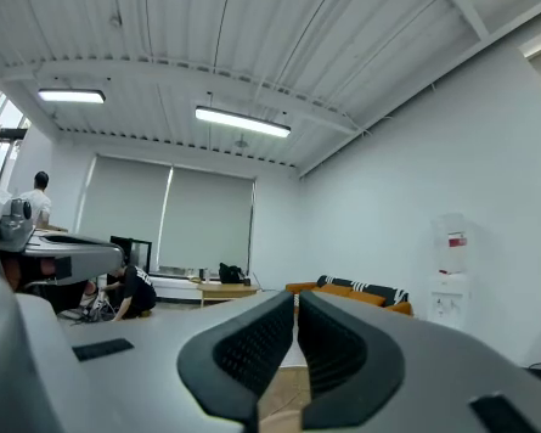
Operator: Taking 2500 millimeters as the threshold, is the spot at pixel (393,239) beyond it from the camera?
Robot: Nope.
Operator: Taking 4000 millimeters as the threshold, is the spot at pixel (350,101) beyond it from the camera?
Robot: Nope.
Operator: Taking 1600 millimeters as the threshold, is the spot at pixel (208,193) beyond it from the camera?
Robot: Yep.
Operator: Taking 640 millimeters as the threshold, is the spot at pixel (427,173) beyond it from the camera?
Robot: Yep.
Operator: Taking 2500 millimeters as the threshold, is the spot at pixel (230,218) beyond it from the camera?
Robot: Yep.
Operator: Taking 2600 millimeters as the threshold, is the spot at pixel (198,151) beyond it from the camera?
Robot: Yep.
